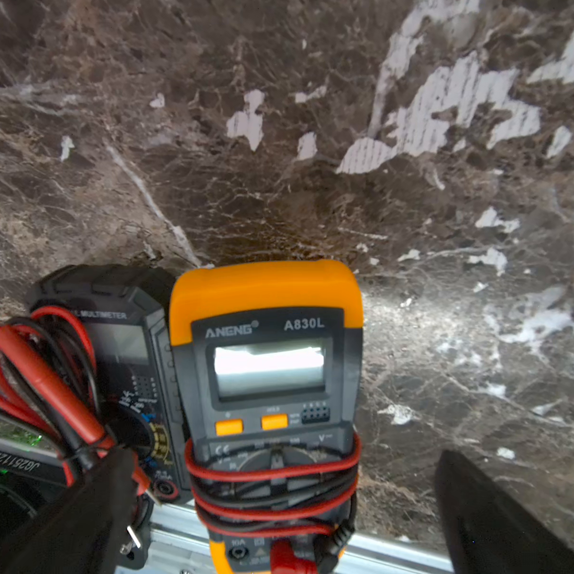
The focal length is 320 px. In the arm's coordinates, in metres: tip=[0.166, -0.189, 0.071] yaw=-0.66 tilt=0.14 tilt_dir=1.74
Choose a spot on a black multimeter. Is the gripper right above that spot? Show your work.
Black multimeter: at (115, 297)
Where the gripper would land: (290, 402)
Offset right in the picture ≈ -0.069 m
Offset up in the picture ≈ 0.032 m
Picture right, in the arm's axes = (cos(yaw), sin(yaw)) = (cos(-0.66), sin(-0.66)) = (0.790, -0.613)
Picture up, in the arm's axes = (-sin(yaw), cos(yaw)) = (0.613, 0.790)
Move = offset right × picture right + offset up × picture up = -0.069 × (0.790, -0.613) + 0.032 × (0.613, 0.790) = (-0.035, 0.068) m
New position = tip + move = (0.166, -0.189) + (-0.035, 0.068) = (0.131, -0.121) m
Distance to move = √((-0.035)² + 0.068²) = 0.076 m
Lined up (within 0.02 m)? 0.076 ≥ 0.02, so no
